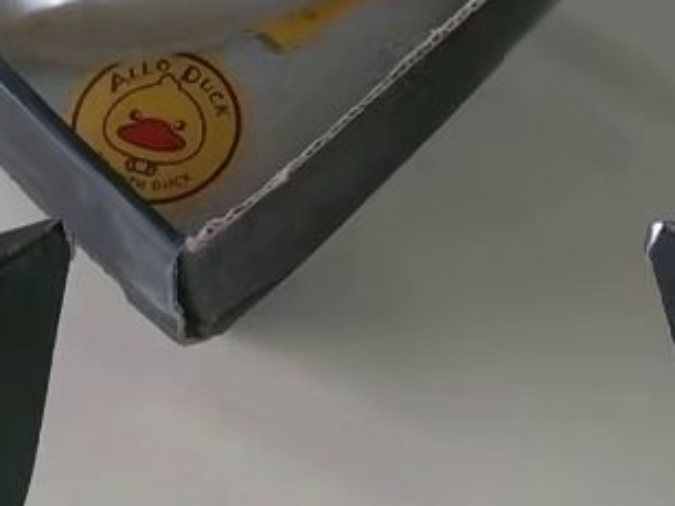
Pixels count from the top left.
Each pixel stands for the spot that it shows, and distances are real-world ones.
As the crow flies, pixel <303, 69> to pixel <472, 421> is 9.0cm.
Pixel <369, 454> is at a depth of 19.7cm.
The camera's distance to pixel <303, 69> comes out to 20.0cm.
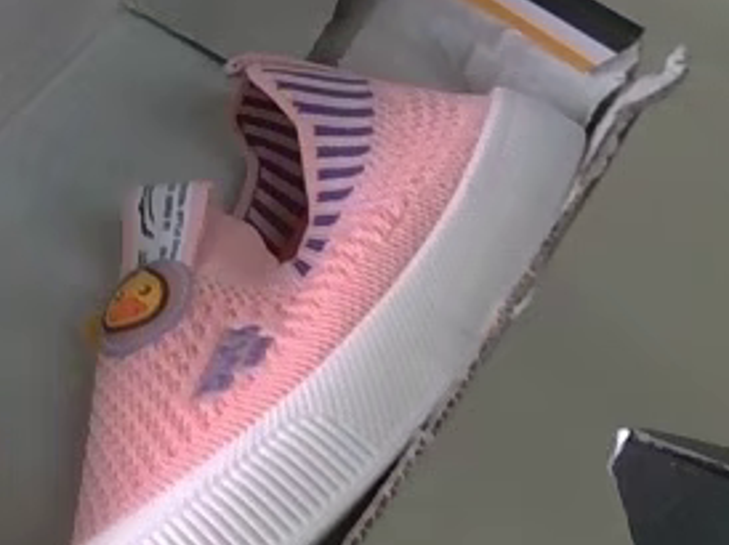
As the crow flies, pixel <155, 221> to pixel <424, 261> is 6.0cm.
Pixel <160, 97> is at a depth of 27.5cm.
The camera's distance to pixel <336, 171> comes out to 21.9cm.
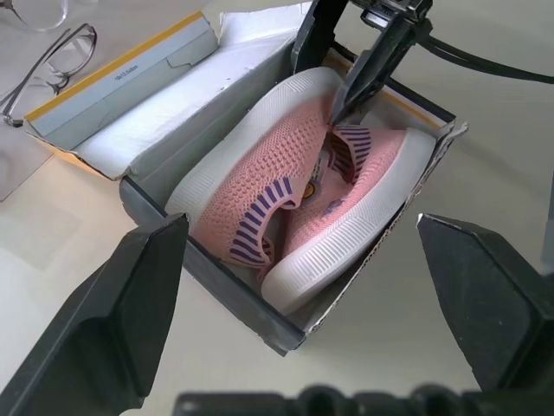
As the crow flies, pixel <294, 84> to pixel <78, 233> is 17.8cm.
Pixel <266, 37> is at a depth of 25.3cm.
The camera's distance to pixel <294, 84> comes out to 21.5cm.
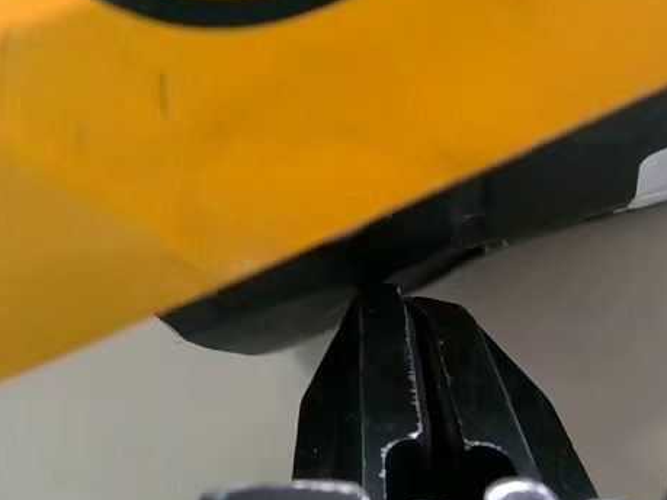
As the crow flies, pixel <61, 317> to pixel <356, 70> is 4.8cm.
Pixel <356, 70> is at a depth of 6.7cm.
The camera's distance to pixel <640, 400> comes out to 9.4cm.
